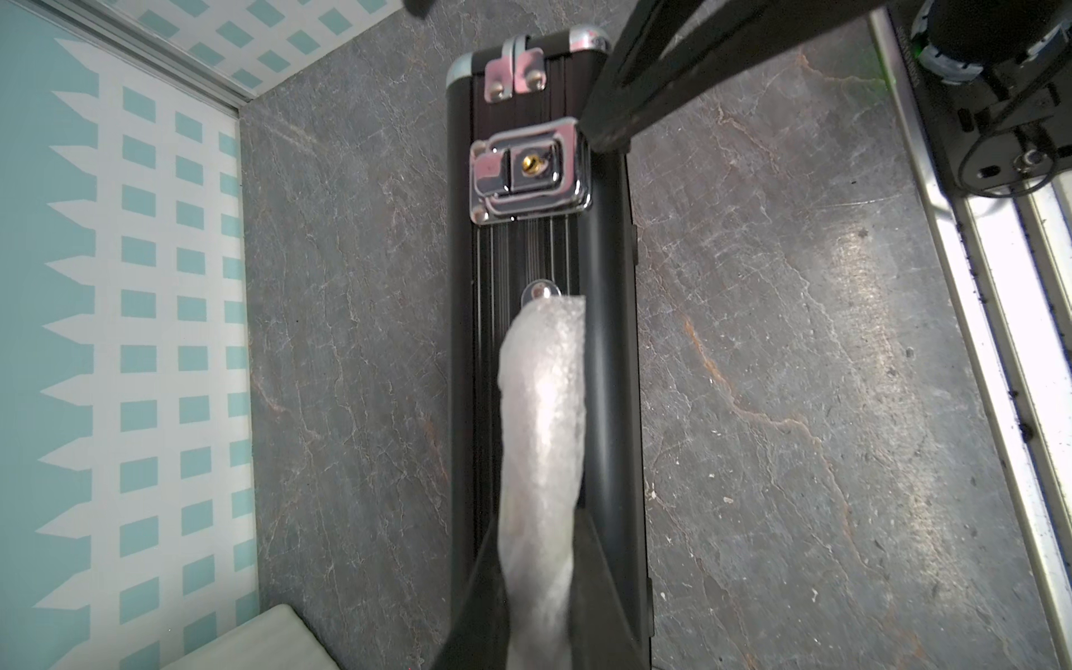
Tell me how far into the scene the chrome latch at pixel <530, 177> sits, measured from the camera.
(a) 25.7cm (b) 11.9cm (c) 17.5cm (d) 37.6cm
(b)

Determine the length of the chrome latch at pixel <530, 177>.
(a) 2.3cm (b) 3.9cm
(b)

